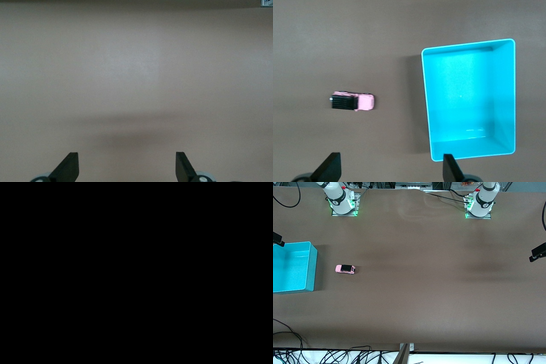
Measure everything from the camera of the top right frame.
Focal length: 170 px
1. How far do I shift left or right to line up with the bin at (x=466, y=45)? [millimeters] Format: JSON Count right as positive.
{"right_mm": 172}
2. Determine whether the jeep at (x=353, y=102) is within 190 mm of the end-effector fingertips. Format: JSON
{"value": false}
3. How much further along its pointing direction must the tool tip go to reach the level of the bin at (x=466, y=45)? [millimeters] Format: JSON
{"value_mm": 297}
4. which way in the cam pic up or down so the jaws face the bin at (x=466, y=45)
Format: JSON
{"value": "up"}
